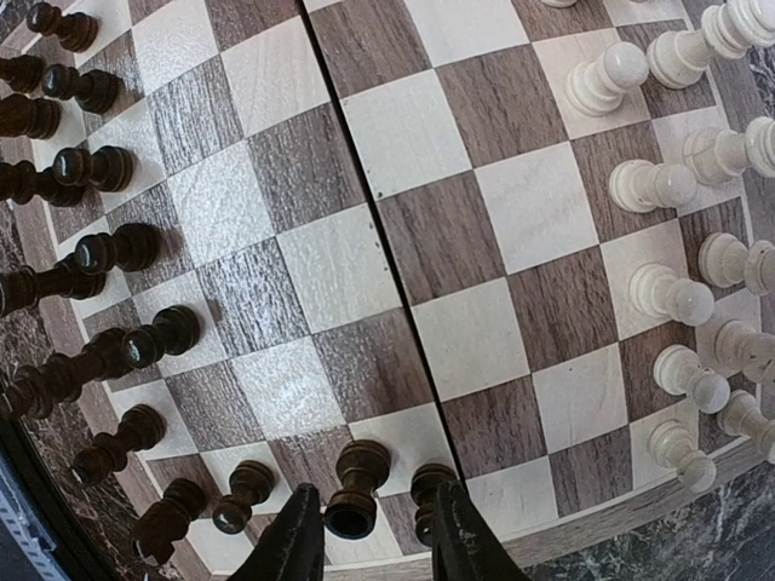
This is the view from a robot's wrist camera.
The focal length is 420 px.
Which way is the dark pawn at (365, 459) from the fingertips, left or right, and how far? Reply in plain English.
Laterally, the dark pawn at (365, 459) lies away from the gripper tips by 0.4 centimetres left.
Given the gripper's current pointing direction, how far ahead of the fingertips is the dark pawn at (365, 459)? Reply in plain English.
Along where the gripper points, the separation between its tips and the dark pawn at (365, 459) is 2.3 centimetres.
